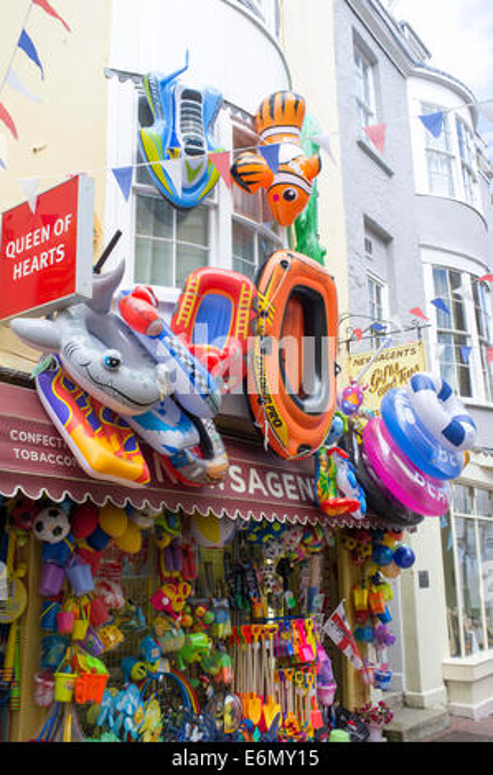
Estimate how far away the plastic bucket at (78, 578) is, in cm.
497.3
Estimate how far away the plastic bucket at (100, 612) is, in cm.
522.3
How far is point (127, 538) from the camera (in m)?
5.320
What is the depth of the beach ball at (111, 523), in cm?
511.9
